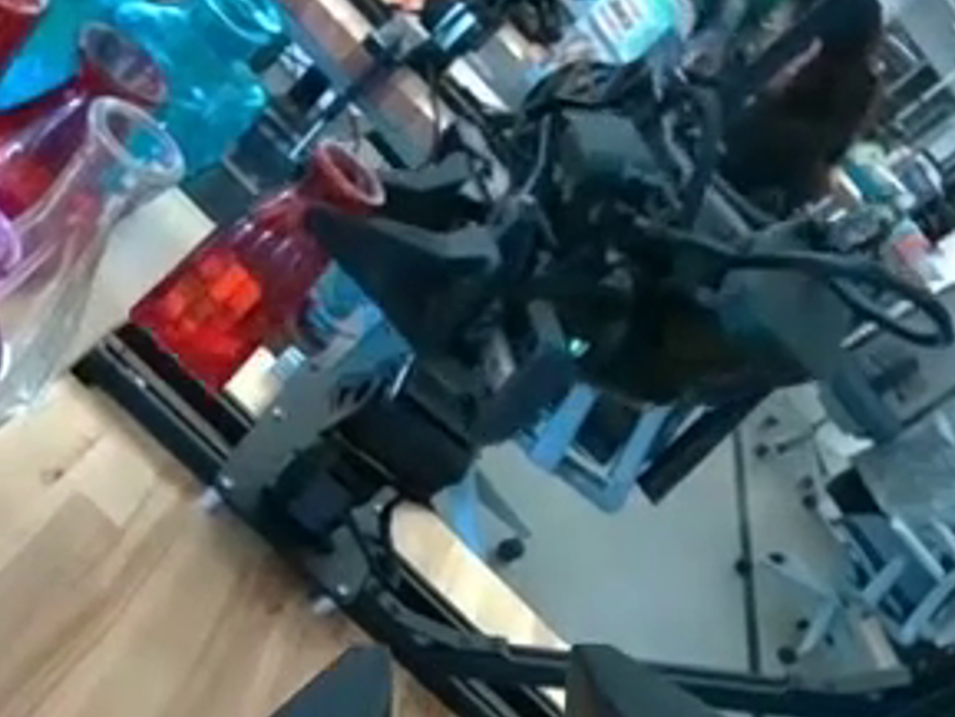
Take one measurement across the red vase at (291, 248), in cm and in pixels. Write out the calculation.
Real size ≈ 11.7 cm
Endpoints: (176, 355), (373, 173)
Size in pixels = √((373 − 176)² + (355 − 173)²) = 268 px
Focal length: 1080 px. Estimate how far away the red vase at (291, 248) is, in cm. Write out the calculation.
Distance from the camera = focal length × real size / size in pixels = 1080 × 11.7 / 268 = 47.1 cm
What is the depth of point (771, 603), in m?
4.444
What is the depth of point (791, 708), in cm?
72.8
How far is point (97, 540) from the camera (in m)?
0.630
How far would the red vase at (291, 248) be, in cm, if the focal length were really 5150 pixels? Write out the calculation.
Distance from the camera = focal length × real size / size in pixels = 5150 × 11.7 / 268 = 224.8 cm
